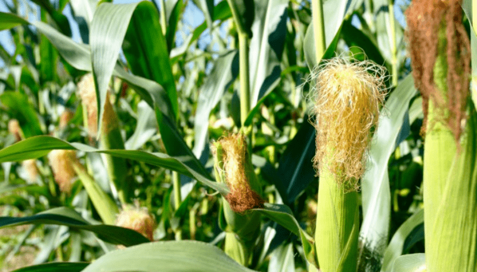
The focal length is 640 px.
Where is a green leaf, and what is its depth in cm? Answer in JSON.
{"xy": [379, 167], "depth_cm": 92.4}
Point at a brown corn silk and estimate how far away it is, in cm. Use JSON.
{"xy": [345, 116], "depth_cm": 73.5}
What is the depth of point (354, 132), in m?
0.74
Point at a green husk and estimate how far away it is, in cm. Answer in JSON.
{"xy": [235, 219], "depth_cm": 91.3}
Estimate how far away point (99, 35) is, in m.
0.86
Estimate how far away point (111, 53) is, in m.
0.84
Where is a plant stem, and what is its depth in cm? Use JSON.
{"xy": [244, 75], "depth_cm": 96.1}
